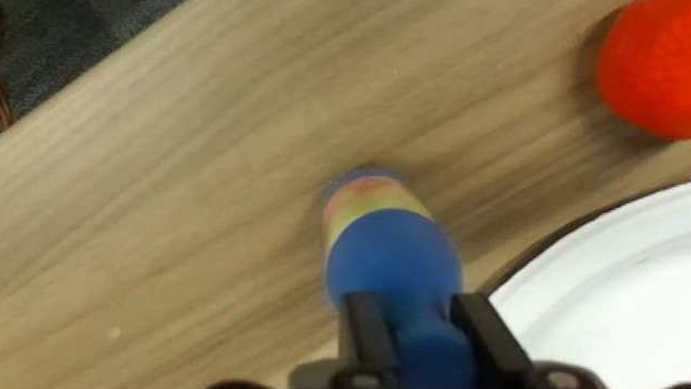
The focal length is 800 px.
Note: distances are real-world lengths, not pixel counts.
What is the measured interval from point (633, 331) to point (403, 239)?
0.13m

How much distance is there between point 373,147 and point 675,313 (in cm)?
11.5

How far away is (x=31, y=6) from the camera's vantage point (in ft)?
4.17

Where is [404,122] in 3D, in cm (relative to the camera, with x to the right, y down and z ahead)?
(1.8, -2.2, 25.7)

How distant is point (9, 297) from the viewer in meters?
0.27

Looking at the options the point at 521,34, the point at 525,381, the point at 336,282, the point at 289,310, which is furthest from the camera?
the point at 289,310

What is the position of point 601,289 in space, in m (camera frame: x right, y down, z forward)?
(0.082, 0.031, 0.267)

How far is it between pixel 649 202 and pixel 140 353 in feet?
0.56

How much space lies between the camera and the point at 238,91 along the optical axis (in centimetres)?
25.1

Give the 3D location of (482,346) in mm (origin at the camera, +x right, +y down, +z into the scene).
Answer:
(25, 28, 148)

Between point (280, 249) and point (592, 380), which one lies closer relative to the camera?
point (592, 380)

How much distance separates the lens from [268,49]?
24.8 centimetres

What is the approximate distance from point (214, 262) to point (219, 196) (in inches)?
0.91

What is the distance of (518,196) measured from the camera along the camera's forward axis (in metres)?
0.27

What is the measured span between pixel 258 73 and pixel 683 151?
5.34 inches

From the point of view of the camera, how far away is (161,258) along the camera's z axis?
26.5cm

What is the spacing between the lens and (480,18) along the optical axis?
0.817 ft

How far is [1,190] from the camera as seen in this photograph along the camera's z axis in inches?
10.04

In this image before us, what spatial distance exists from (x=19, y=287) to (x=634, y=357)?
0.21m

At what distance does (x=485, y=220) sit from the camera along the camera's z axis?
267mm

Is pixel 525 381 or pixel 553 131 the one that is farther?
pixel 553 131

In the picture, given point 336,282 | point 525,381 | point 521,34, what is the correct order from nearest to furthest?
1. point 525,381
2. point 336,282
3. point 521,34

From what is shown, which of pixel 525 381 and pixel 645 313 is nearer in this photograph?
pixel 525 381
